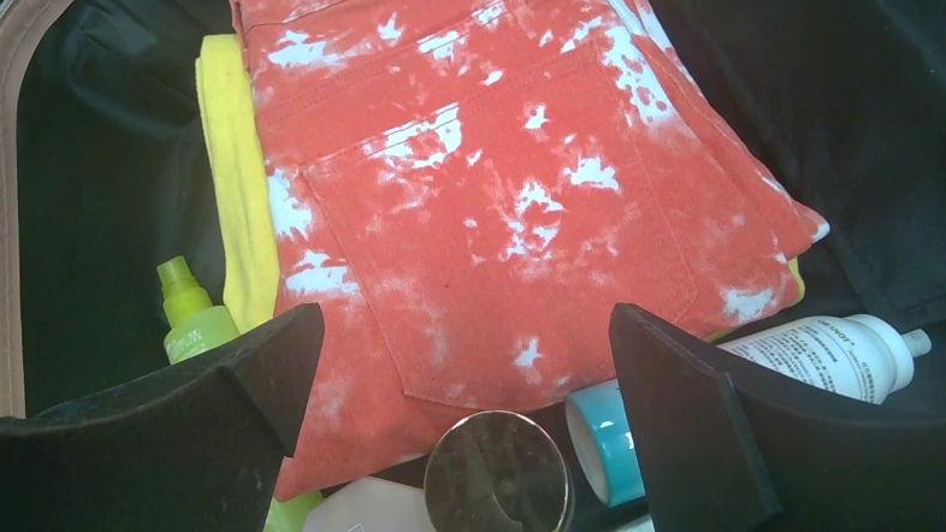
Operator: Is it true that the white bottle located at (844, 354) is anywhere but the left half of the image?
Robot: yes
Operator: Scanning this image right to left, as in Arabic, would you reach the white bottle located at (844, 354) after or before the centre?
Robot: before
